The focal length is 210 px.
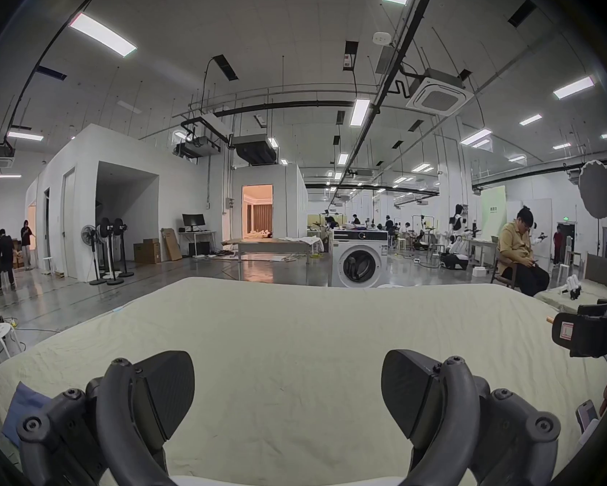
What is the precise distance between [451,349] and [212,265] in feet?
15.184

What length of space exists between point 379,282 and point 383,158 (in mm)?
8205

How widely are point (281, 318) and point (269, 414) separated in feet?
1.251

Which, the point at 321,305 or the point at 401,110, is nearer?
the point at 321,305

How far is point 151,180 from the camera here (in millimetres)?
4238

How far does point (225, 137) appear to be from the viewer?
5425mm

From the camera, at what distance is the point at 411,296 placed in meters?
0.827

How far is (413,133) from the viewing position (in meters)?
7.396

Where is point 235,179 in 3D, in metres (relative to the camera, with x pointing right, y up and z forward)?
(-2.358, 2.282, 6.779)

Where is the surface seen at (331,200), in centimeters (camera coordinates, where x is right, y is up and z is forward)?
(110.6, 167.0, 802.5)

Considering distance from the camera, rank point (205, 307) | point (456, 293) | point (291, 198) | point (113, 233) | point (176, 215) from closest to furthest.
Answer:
point (205, 307) → point (456, 293) → point (113, 233) → point (176, 215) → point (291, 198)

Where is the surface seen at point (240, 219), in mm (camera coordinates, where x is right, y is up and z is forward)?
(-2179, 854, 6913)

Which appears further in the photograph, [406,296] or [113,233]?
[113,233]

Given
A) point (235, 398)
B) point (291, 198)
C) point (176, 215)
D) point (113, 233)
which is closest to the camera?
point (235, 398)

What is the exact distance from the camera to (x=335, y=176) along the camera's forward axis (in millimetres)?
8787

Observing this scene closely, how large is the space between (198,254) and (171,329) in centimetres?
552.4

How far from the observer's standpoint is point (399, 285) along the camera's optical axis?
293.7 centimetres

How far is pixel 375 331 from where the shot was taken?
21.22 inches

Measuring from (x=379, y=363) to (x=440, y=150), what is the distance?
8080 mm

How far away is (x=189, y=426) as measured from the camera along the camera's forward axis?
0.624ft

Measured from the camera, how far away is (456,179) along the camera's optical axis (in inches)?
220.81

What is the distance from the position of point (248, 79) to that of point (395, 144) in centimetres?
706.1

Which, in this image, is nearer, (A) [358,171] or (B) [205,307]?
(B) [205,307]
